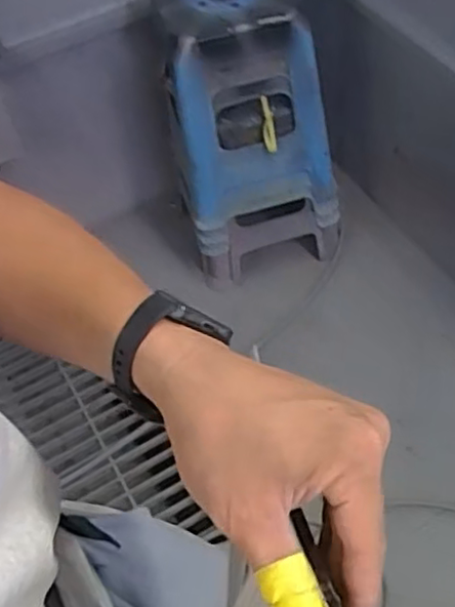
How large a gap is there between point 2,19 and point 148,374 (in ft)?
4.242

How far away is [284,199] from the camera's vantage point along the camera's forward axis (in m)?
1.614

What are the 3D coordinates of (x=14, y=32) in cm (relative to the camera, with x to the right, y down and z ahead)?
(-40.8, -52.7, 142.7)

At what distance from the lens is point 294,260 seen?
1.775m

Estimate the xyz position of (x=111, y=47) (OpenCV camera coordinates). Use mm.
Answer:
(-240, -546, 1540)

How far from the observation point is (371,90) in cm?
157.4

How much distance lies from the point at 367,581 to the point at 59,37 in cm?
144.0

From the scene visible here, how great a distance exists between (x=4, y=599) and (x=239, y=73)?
1.198 meters

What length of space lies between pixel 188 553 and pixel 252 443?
0.509 meters

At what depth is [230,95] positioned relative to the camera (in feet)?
4.605

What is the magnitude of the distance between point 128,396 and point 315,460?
0.105m

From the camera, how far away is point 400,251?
5.827 feet

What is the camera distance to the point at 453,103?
53.52 inches

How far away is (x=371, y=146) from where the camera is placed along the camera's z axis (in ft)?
5.558

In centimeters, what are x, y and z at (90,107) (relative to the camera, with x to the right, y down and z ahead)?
(-29.3, -42.9, 157.8)

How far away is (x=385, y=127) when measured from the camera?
5.282ft

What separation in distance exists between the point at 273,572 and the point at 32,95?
4.654 feet

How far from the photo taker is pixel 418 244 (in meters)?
1.739
